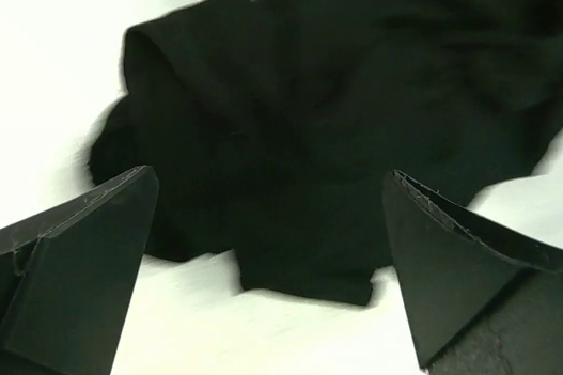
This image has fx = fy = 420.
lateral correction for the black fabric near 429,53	11 centimetres right
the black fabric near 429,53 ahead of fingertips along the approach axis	15 centimetres
